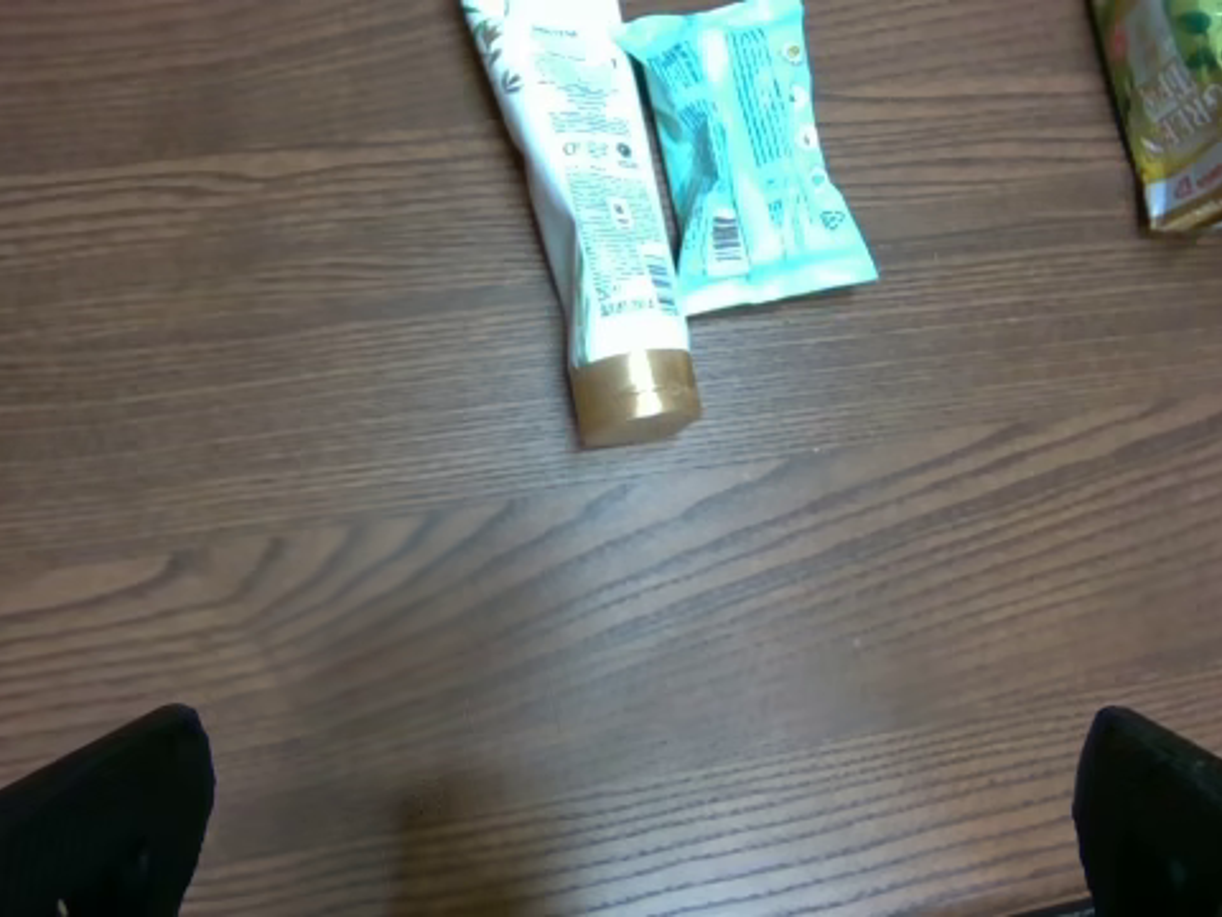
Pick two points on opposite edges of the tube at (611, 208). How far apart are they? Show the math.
Actual span ≈ 4.9 cm
Opposite edges: (539, 225), (658, 198)
Span in the image = √((658 - 539)² + (225 - 198)²) = 122 px
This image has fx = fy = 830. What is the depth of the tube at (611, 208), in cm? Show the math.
Depth = focal length · actual span / span in the image = 830 · 4.9 / 122 = 33.3 cm
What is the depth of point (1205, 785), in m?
0.071
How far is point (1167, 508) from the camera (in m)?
0.374
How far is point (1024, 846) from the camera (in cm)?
35.4
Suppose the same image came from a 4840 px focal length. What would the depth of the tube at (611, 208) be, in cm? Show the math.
Depth = focal length · actual span / span in the image = 4840 · 4.9 / 122 = 194.4 cm
